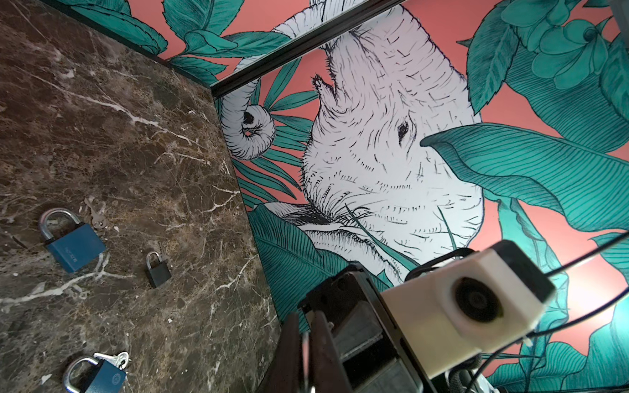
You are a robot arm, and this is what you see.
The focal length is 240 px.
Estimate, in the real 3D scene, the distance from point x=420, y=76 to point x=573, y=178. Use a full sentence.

From point x=420, y=76 to point x=573, y=178 it is 15.8 inches.

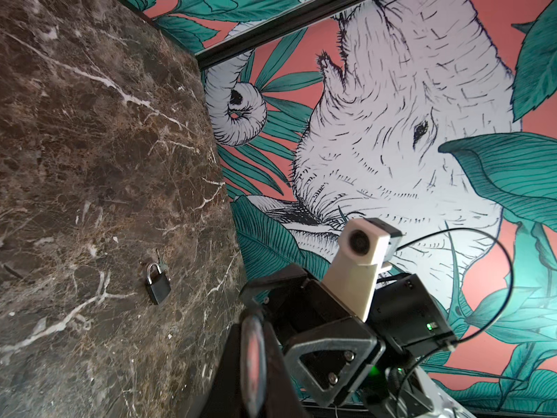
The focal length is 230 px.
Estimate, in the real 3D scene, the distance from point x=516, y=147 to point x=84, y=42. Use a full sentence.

From point x=516, y=147 to point x=84, y=42 it is 31.3 inches.

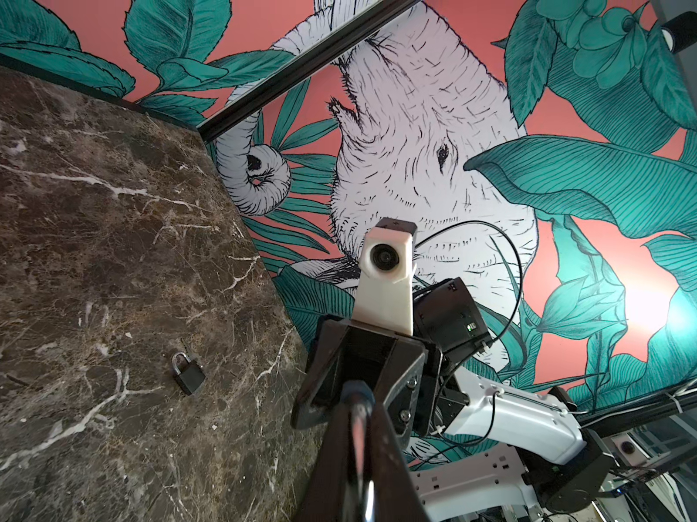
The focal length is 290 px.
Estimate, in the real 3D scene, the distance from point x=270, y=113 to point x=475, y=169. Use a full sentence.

From point x=270, y=113 to point x=475, y=169 it is 19.8 inches.

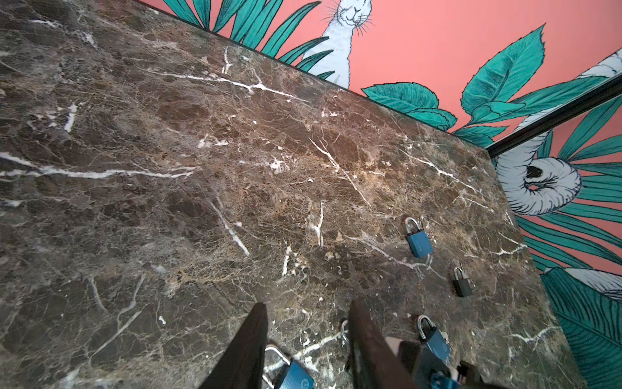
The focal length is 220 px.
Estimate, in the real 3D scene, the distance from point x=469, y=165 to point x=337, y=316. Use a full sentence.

From point x=469, y=165 to point x=337, y=316 it is 23.2 inches.

